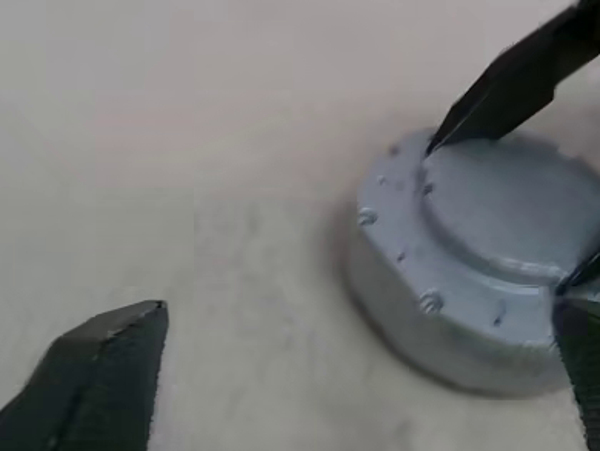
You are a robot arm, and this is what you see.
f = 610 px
> Quick check: how far is the round shallow silver-grey motor housing at pixel x=416, y=296 from the surface at x=122, y=370 (centimeters)? A rough figure will do.
10
> From this vantage point, how far off is the surface at x=243, y=302 (centimeters)? A rough figure will do.
19
> distance from camera to the round shallow silver-grey motor housing at pixel x=416, y=296 (centimeters)? A rough figure will do.
16
> how far away is the surface at x=268, y=397 from the surface at x=400, y=231
Use centimeters. A rough figure will do.
6
> Please verify whether the lens is less than 10 centimeters from the surface at x=400, y=231. Yes or no?
no
> Could you tell me how far apart the surface at x=243, y=302 and the surface at x=574, y=65 really are (centimeters)? A rough figure will do.
13
